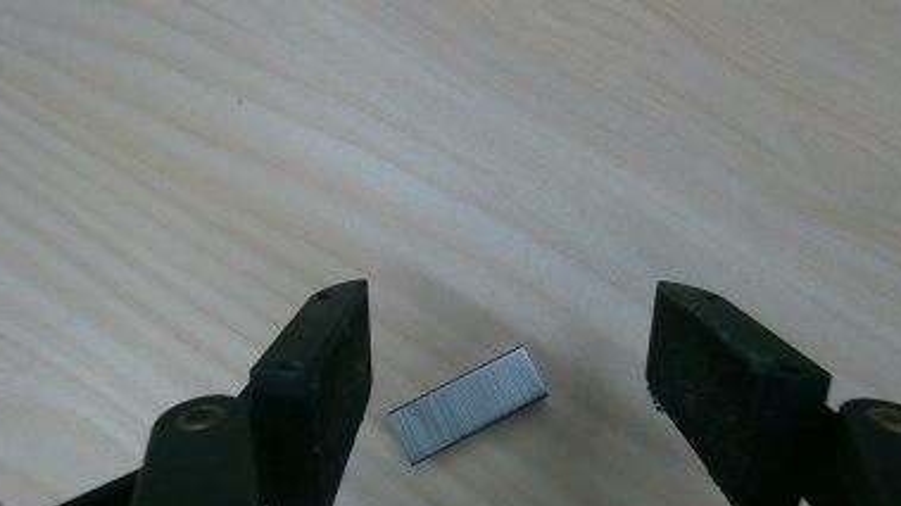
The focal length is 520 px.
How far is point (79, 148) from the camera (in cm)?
14.2
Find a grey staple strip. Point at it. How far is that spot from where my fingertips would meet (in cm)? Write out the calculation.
Where the fingertips would meet: pixel (506, 314), depth ≈ 11.2 cm
Grey staple strip: pixel (438, 419), depth ≈ 11.5 cm
Ahead = object depth − fingertip depth = 11.5 − 11.2 = 0.3 cm
Right of the fingertips ≈ -1.5 cm
Down from the fingertips ≈ 2.3 cm
Distance = √(ahead² + right² + down²) = √(0.3² + (-1.5)² + 2.3²) = 2.8 cm
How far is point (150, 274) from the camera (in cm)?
13.4
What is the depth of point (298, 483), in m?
0.07
